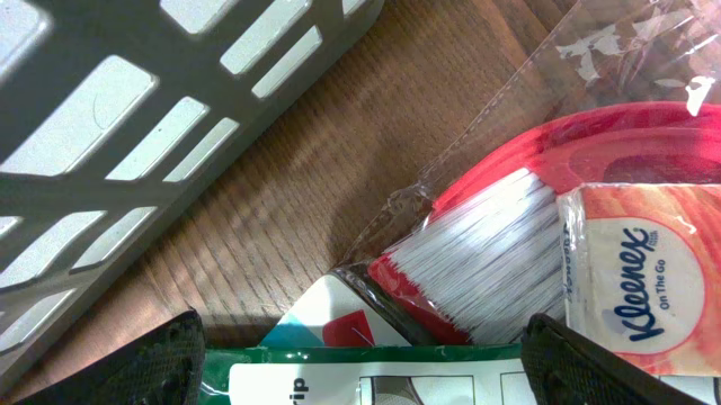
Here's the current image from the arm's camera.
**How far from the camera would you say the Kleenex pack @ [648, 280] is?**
10.1 cm

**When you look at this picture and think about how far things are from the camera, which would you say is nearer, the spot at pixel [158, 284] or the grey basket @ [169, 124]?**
the grey basket @ [169, 124]

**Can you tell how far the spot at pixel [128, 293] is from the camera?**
16.4 cm

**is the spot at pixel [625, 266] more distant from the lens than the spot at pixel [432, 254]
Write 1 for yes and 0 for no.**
0

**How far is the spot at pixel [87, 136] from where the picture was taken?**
6.6 cm

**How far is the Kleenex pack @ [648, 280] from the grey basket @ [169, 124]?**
13.2 cm

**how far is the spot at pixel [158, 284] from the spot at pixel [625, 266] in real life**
17.8 cm

